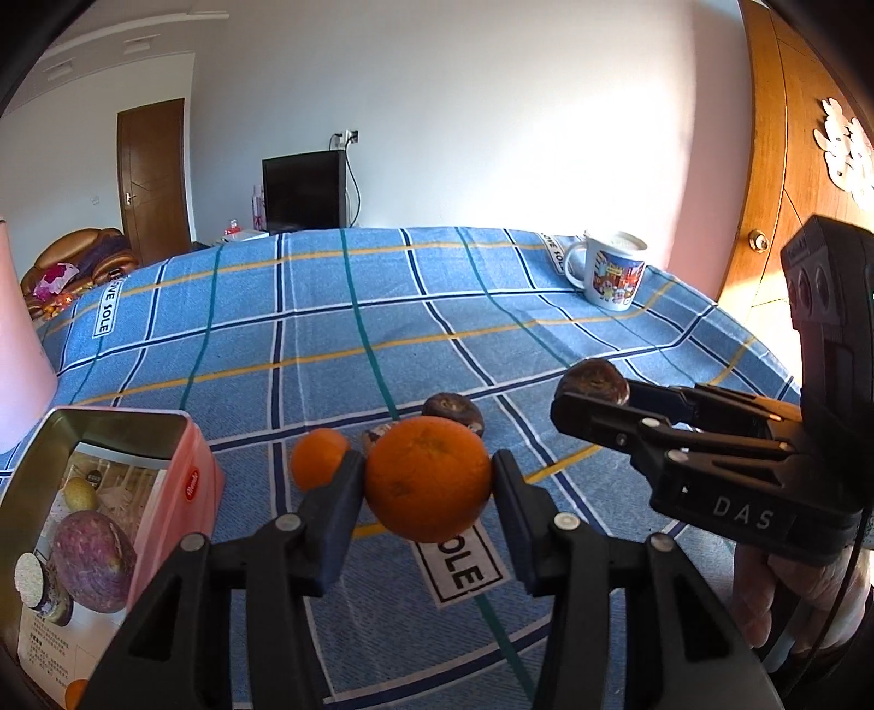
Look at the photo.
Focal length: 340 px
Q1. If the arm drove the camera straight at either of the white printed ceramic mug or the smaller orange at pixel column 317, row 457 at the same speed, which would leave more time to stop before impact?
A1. the white printed ceramic mug

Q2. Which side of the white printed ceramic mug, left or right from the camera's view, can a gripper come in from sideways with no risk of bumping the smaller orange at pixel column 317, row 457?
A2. right

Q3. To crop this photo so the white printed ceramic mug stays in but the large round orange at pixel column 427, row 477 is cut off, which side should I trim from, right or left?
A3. left

